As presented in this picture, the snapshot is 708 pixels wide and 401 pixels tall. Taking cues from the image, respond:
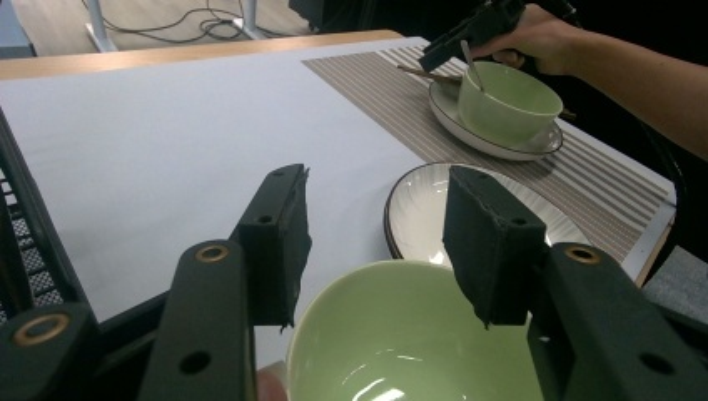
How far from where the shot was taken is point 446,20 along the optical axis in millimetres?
1512

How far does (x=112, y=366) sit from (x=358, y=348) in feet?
0.435

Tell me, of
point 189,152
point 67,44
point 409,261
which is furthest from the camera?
point 67,44

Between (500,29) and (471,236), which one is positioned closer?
(471,236)

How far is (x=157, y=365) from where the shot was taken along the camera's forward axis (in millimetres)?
49

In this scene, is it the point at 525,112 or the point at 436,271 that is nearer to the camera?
the point at 436,271

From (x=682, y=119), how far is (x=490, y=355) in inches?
13.98

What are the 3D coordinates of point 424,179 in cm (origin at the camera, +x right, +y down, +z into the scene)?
(6.4, -1.8, 32.6)

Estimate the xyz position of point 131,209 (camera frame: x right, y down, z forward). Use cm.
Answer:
(-16.6, 0.7, 26.9)

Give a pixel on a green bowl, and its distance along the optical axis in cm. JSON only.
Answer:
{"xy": [418, 343], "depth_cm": 18.9}

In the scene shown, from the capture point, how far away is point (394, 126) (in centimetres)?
44.3

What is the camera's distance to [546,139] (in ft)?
1.461

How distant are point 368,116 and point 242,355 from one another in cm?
41.6

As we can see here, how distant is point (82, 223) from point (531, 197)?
0.366 metres

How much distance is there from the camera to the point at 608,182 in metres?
0.463

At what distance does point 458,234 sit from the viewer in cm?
10.0

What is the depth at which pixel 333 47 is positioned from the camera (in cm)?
57.3

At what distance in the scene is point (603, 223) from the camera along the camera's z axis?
15.61 inches
